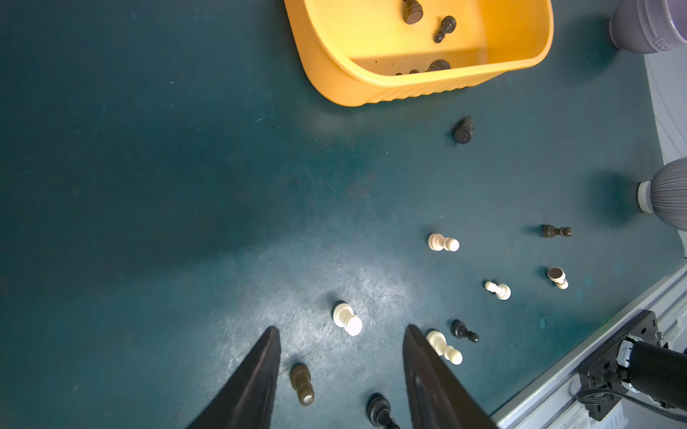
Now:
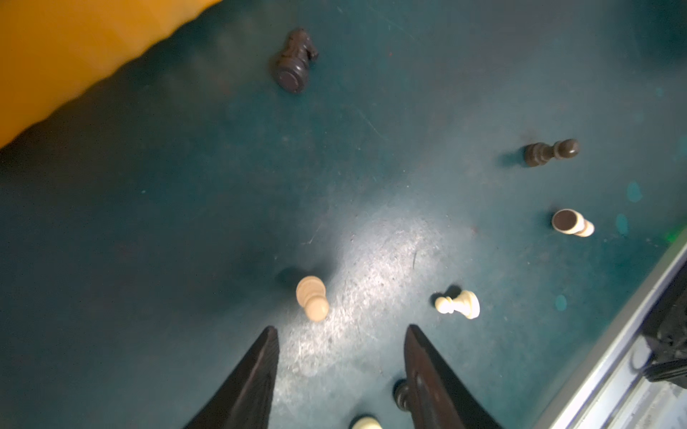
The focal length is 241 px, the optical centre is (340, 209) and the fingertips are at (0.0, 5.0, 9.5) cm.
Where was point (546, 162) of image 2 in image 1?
[553, 236]
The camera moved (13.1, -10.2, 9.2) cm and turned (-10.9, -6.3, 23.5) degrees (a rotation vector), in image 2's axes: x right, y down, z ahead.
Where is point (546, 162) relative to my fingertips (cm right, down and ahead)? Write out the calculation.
Match in image 1: (553, 236)
Lens distortion: small, but non-square pixels can throw off triangulation
Estimated depth ≈ 16.3 cm
Right of the camera ≈ 14.0 cm
Down from the camera ≈ -2.9 cm
From the fingertips = (right, down, depth) - fingertips = (14.0, -2.9, 16.3) - (0.0, 5.0, 9.5) = (14.0, -7.9, 6.8) cm
Is that point where the fingertips would close? no
